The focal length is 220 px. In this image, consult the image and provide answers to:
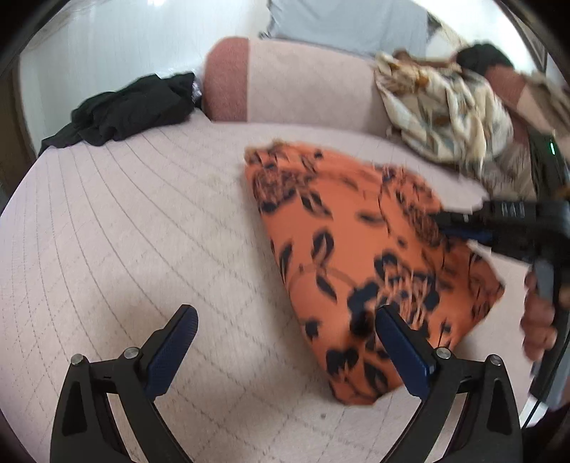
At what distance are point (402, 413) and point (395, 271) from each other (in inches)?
4.98

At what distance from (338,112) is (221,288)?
20.89 inches

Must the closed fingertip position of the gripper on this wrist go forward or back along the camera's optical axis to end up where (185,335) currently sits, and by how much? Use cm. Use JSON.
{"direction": "back", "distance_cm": 3.8}

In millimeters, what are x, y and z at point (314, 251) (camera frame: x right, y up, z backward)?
(22, -4, -159)

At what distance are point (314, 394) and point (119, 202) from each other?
0.318 m

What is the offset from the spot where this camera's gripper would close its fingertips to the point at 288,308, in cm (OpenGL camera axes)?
(0.4, -2.0, -5.1)

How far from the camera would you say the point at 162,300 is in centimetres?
16.9

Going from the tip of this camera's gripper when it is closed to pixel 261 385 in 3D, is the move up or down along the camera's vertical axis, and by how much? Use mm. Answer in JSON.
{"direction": "down", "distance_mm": 69}

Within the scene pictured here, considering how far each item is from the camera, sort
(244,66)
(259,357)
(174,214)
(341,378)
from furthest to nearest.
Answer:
(244,66)
(174,214)
(259,357)
(341,378)

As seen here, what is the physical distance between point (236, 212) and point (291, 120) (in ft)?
1.212

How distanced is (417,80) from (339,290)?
58.7cm

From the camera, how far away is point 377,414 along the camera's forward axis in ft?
0.413

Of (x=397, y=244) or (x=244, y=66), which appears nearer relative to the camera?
(x=397, y=244)

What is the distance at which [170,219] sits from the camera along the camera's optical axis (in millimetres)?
227

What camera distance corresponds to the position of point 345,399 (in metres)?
0.117

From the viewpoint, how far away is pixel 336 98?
18.20 inches

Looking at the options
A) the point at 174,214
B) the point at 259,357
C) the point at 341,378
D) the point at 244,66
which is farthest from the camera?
the point at 244,66

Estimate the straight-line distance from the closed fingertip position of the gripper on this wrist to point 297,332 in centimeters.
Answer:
5.5

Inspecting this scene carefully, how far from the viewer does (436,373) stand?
0.055m

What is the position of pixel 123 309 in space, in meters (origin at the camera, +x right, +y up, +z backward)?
(-0.148, -0.059, -0.156)

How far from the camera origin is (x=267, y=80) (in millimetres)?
412

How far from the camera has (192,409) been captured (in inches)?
4.60

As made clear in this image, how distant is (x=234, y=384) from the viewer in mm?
135

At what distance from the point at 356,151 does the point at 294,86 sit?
22.4 cm

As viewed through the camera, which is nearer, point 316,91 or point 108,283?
point 108,283

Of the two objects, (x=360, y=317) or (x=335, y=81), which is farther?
(x=335, y=81)

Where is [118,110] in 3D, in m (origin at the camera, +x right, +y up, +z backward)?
(-0.351, 0.287, -0.300)
